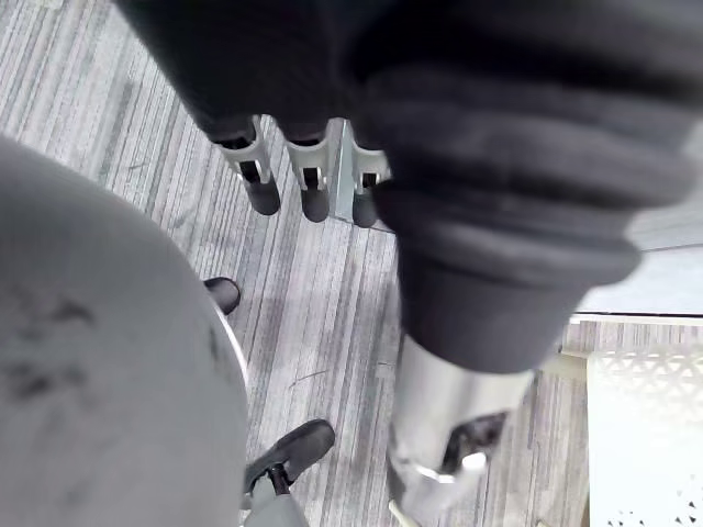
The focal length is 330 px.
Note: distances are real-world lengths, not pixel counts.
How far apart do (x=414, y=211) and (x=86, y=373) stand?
9.0 centimetres

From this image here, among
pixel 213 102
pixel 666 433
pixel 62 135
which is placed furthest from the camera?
pixel 62 135

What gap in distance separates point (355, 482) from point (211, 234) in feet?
1.709

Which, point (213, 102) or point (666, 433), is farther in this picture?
point (666, 433)

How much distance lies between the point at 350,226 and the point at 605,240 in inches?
23.60

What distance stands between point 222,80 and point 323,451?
64.2 centimetres

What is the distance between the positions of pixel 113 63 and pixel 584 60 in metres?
0.710

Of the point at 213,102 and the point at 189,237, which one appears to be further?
the point at 189,237

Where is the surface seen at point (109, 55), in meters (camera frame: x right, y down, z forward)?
(-0.399, -0.344, 0.523)

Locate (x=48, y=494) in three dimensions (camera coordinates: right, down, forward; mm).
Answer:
(-64, 46, 66)

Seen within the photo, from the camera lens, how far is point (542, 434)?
77.5 centimetres

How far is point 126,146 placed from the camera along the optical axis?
526mm

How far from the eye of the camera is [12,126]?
1.561 feet

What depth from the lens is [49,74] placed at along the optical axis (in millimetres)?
494

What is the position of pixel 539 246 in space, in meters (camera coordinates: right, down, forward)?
(0.028, -0.004, 0.052)

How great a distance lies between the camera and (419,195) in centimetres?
5.7

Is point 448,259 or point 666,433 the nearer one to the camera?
point 448,259

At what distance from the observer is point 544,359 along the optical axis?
6.9 cm

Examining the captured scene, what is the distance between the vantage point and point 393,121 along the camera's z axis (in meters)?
0.054

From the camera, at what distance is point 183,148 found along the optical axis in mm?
554

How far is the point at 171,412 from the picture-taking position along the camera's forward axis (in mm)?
102

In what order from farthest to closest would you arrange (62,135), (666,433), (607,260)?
(62,135) > (666,433) > (607,260)

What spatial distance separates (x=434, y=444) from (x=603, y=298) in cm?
72.4
